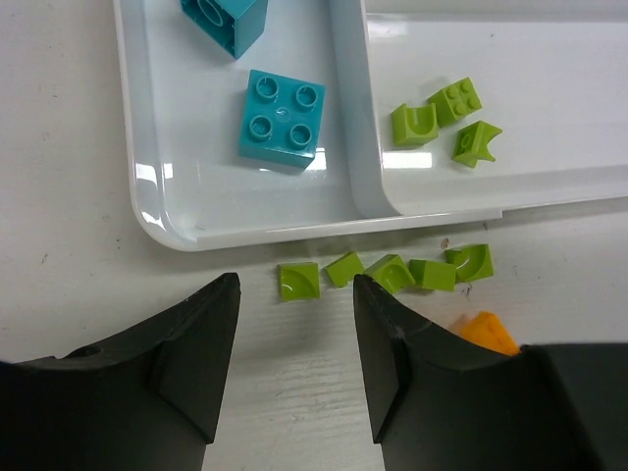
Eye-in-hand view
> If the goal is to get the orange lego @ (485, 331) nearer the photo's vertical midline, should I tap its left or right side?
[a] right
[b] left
a
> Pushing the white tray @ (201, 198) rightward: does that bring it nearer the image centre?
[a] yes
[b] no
a
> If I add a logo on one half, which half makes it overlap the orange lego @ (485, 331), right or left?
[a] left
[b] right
b
